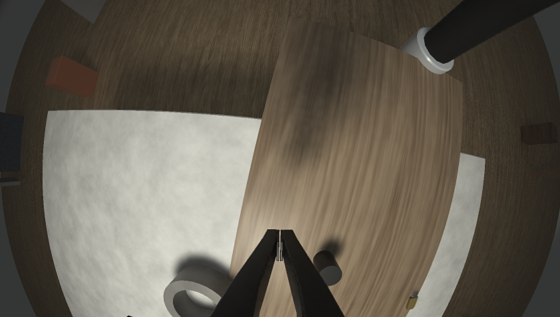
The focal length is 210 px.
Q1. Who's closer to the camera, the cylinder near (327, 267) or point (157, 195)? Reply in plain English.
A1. The cylinder near (327, 267), it seems.

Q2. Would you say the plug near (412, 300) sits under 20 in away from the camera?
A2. Yes

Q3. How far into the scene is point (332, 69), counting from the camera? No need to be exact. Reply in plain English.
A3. Close to 11 in.

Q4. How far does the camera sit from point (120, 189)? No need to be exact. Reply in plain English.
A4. I'd say 11 in.

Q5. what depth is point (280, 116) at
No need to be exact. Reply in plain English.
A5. About 11 in.

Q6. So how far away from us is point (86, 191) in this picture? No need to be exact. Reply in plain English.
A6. I'd estimate 11 in.

